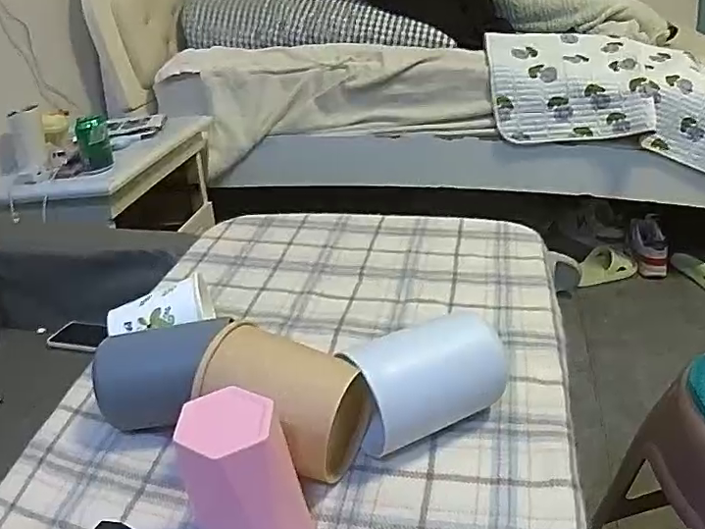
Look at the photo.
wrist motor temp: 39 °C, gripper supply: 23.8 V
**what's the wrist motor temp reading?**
The wrist motor is at 39 °C.

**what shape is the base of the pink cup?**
The base of the pink cup is a hexagon.

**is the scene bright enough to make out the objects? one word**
Yes

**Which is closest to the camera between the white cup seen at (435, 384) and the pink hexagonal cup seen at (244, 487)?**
pink hexagonal cup

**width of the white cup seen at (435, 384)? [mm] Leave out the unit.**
68

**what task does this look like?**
Sorting or stacking cups

